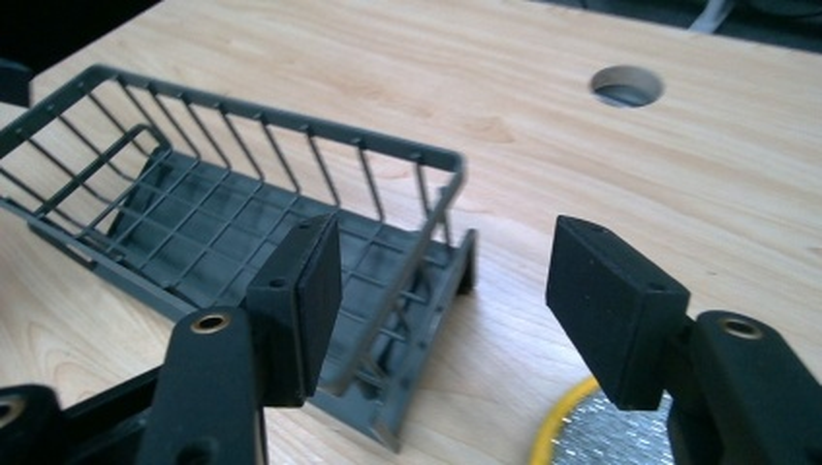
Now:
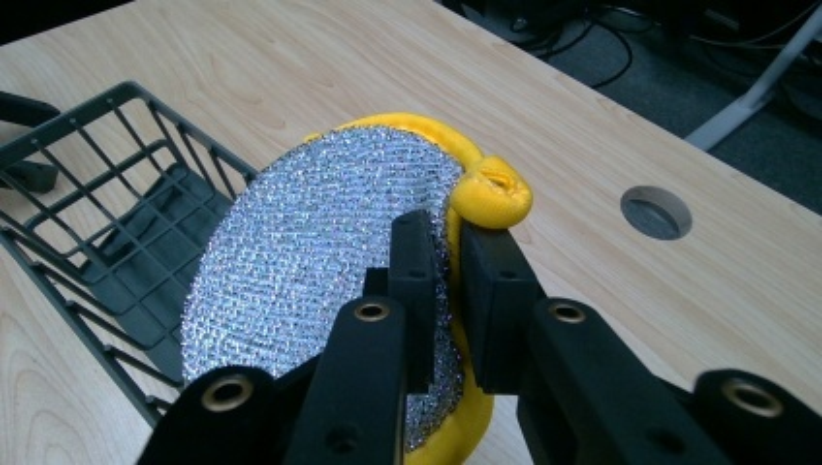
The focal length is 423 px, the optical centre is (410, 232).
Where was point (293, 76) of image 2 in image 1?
[255, 64]
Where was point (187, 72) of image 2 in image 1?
hidden
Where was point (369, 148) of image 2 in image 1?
out of view
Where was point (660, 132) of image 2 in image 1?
[613, 20]
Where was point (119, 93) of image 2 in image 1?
[88, 77]
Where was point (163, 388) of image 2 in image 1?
hidden
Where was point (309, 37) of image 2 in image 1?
[263, 29]
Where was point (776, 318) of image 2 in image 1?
[765, 144]
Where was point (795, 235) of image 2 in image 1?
[766, 70]
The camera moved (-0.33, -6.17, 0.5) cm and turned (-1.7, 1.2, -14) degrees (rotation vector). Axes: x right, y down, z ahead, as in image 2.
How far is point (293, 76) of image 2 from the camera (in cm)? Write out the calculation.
In image 1: (255, 64)
Lens distortion: small
Corrected for the turn = (255, 64) rotated by (1.7, -1.2, 14) degrees = (291, 14)
Shift in y = 14 - 76 = -62 px
Pixels from centre = 14 - 232 = -218 px
Depth = (focal length * move down - pixels from centre * move ahead) / shift = (423 * (-6.17) - (-218) * 0.5) / (-62) = (-2609.91 - (-109)) / (-62) = -2500.91 / (-62) = 40.3 cm
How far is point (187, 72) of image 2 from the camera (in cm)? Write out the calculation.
In image 1: hidden, so can't triangulate
Estimated depth ~ 39.8 cm
